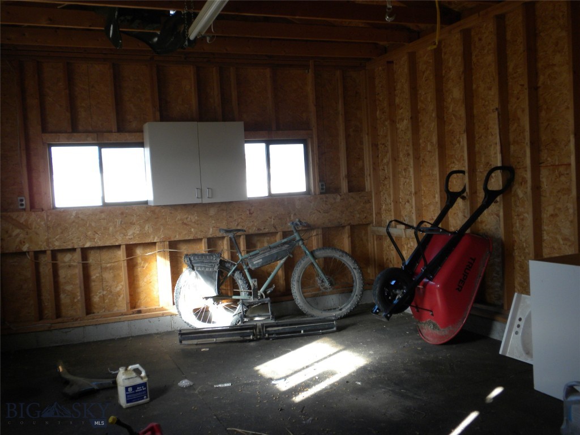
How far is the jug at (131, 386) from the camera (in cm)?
397.3
